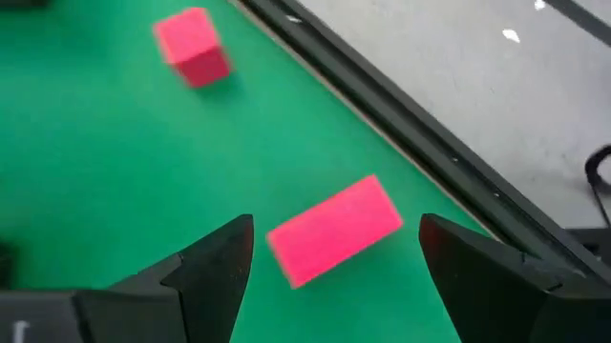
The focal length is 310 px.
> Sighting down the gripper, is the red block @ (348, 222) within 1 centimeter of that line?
no
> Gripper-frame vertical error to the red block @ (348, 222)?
down 21 millimeters
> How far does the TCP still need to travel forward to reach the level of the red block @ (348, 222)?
38 millimeters
